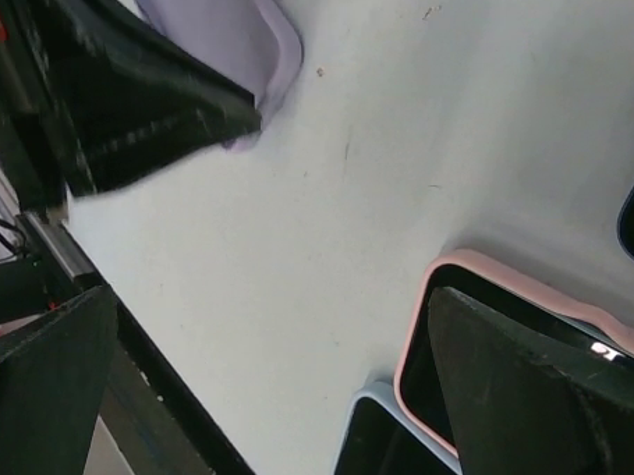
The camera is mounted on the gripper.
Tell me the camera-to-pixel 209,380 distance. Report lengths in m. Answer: 0.365 metres
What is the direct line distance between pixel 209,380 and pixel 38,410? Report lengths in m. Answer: 0.276 metres
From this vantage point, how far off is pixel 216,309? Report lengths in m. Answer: 0.340 metres
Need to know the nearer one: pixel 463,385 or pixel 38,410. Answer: pixel 38,410
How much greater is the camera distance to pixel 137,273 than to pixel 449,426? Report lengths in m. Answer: 0.214 metres
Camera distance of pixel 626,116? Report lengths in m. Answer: 0.155 metres
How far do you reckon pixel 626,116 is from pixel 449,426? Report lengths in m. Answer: 0.122 metres
